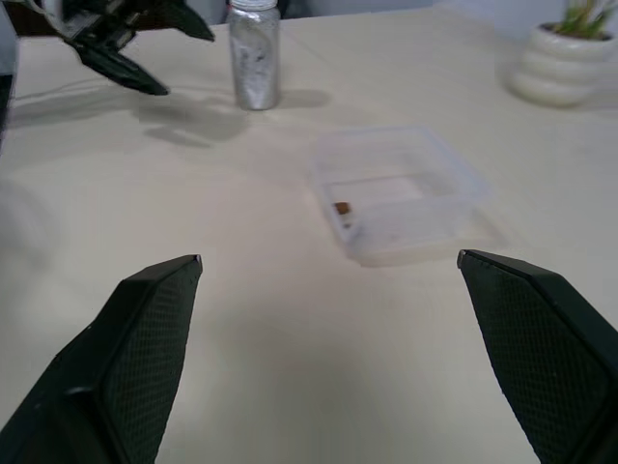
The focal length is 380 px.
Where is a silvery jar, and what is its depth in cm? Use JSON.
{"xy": [253, 58], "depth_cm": 40.7}
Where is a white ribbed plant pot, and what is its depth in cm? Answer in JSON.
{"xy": [559, 72], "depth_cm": 48.1}
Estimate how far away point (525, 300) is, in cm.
7.4
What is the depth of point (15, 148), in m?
0.377
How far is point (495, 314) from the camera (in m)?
0.085
